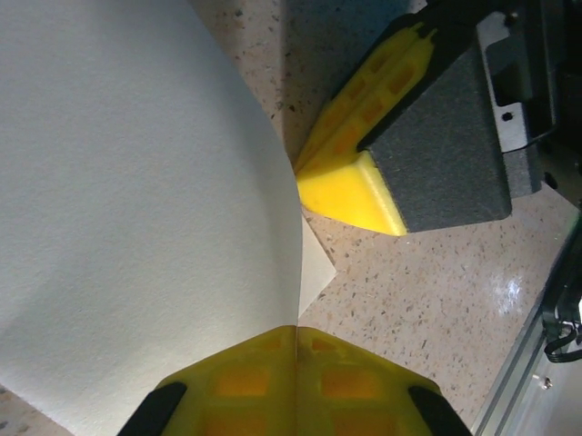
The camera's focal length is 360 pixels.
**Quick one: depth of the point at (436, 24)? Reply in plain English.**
The z-distance from the camera to the point at (436, 24) is 0.098 m.

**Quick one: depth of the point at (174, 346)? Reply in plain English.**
The z-distance from the camera to the point at (174, 346) is 0.110 m.

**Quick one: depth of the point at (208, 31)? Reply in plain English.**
The z-distance from the camera to the point at (208, 31) is 0.109 m.

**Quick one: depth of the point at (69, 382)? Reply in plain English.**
The z-distance from the camera to the point at (69, 382) is 0.092 m.

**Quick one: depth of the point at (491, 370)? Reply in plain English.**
The z-distance from the camera to the point at (491, 370) is 0.256 m.

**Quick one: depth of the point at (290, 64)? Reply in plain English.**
The z-distance from the camera to the point at (290, 64) is 0.128 m.

